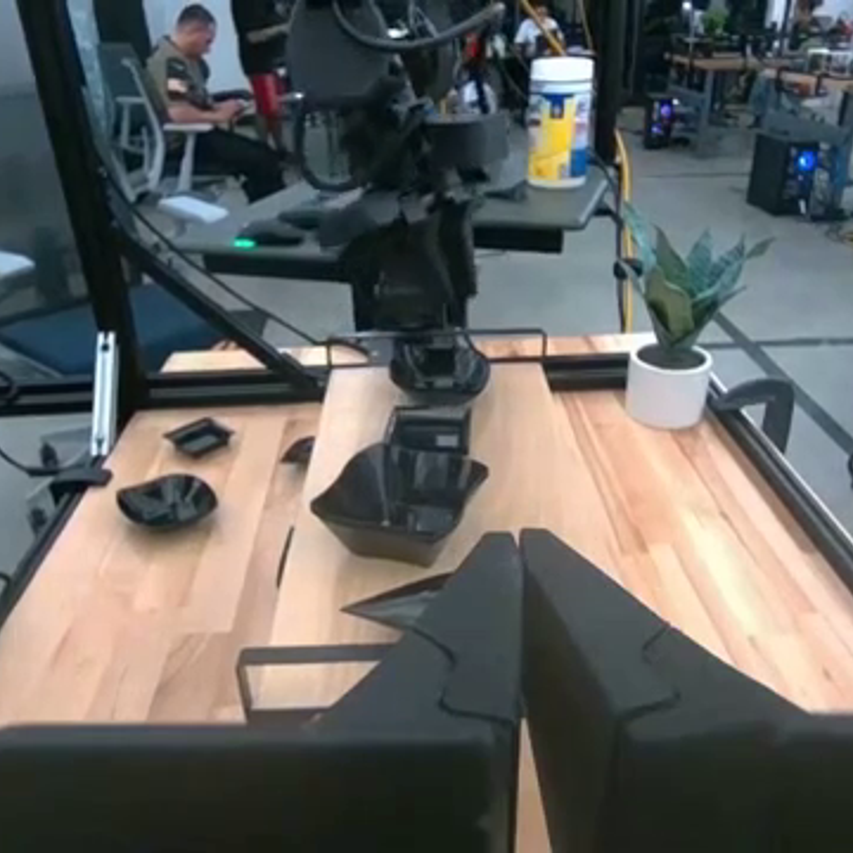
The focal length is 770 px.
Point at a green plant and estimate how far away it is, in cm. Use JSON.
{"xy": [685, 285], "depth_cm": 82.4}
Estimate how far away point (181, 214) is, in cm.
194.6
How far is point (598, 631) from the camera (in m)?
0.074
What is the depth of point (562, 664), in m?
0.078
